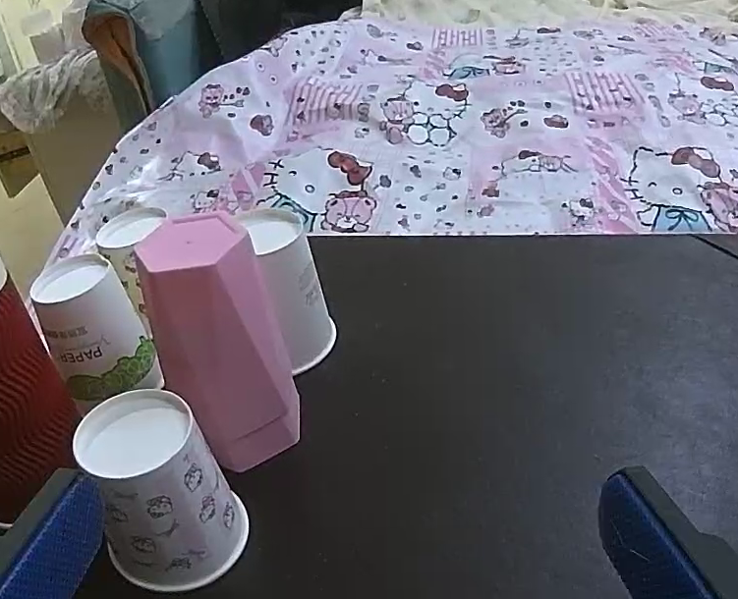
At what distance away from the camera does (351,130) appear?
2.096ft

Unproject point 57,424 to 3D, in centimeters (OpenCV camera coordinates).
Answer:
(-15.6, 6.3, 27.0)

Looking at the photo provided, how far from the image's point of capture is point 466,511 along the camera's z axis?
27.0cm

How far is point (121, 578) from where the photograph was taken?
0.801ft

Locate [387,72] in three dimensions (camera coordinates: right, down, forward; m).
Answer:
(0.026, -0.302, 0.766)

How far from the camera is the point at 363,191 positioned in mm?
537

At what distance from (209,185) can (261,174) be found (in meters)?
0.050

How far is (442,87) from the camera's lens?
696mm

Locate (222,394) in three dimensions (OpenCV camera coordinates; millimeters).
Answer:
(-67, 44, 271)

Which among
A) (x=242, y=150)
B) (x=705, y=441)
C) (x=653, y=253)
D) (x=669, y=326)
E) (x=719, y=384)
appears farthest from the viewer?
(x=242, y=150)

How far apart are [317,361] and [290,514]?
0.109 meters

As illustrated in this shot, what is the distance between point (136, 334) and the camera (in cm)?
33.6

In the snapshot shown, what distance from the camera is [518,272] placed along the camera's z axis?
1.364ft

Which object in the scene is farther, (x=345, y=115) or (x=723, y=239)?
(x=345, y=115)

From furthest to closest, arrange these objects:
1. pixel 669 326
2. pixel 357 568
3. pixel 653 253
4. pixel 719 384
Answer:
1. pixel 653 253
2. pixel 669 326
3. pixel 719 384
4. pixel 357 568

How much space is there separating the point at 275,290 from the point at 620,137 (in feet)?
1.348

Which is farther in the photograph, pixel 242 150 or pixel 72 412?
pixel 242 150

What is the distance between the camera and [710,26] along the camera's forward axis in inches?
33.20

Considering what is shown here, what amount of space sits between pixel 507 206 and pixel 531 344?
0.178 meters

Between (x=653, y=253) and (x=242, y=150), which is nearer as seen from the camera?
(x=653, y=253)

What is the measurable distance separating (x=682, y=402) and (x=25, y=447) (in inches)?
13.56

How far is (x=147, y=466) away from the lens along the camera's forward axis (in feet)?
0.701

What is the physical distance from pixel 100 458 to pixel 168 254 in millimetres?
90
